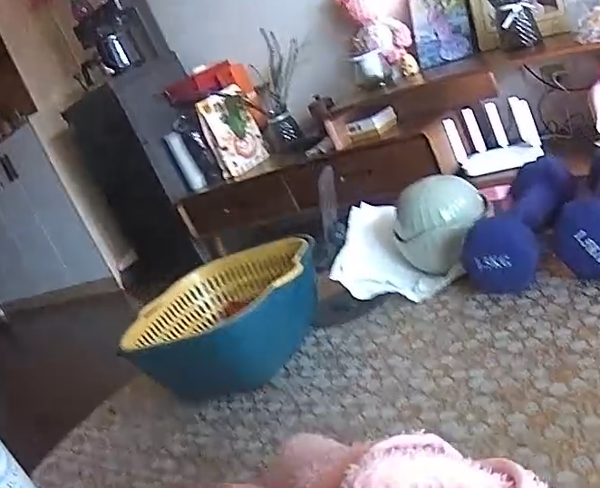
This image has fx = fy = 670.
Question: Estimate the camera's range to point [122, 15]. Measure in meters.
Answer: 2.61

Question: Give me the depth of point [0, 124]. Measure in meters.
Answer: 3.35

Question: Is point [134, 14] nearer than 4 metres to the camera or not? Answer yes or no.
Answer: yes

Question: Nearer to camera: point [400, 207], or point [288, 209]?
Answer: point [400, 207]

